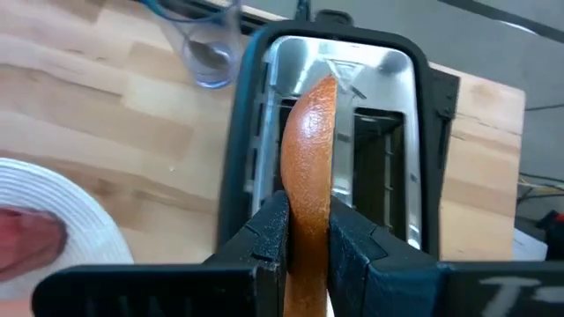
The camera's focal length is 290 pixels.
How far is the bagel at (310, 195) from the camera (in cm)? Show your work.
True span ≈ 1.4 cm
Edge pixels: (287, 194), (330, 197)
Apparent span = √((330 − 287)² + (197 − 194)²) = 43 px
Distance from the camera = focal length × true span ÷ apparent span = 290 × 1.4 ÷ 43 = 9.4 cm
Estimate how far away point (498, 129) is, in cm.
38.9
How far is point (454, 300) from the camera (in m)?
0.037
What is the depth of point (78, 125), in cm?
33.6
